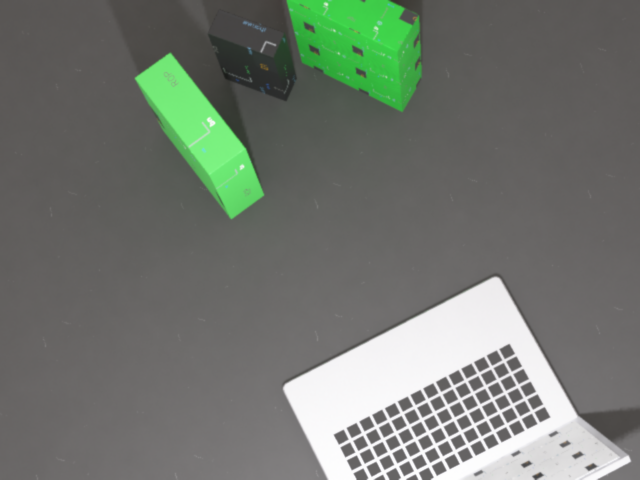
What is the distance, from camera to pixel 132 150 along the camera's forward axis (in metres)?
2.035

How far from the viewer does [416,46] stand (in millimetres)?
1900

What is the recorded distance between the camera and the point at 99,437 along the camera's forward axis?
1923 millimetres

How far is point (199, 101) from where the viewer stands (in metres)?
1.838

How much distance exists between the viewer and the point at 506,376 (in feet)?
6.188

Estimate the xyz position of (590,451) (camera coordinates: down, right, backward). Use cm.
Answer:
(25.6, 32.7, -173.0)

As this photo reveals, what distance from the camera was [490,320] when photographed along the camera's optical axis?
1.909 m

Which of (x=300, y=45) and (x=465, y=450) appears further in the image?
(x=300, y=45)

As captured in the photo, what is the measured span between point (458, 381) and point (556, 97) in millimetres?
429

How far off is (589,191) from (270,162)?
0.444m

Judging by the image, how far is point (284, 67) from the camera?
195.6 centimetres

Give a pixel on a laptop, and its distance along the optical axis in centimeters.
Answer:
[449, 402], 188.2 centimeters

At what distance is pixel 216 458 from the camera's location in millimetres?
1901

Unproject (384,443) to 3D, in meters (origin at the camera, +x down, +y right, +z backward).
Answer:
(0.267, 0.085, -1.875)

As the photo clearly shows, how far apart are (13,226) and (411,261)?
22.17 inches

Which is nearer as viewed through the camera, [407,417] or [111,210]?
[407,417]

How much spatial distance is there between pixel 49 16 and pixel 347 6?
51.0 centimetres
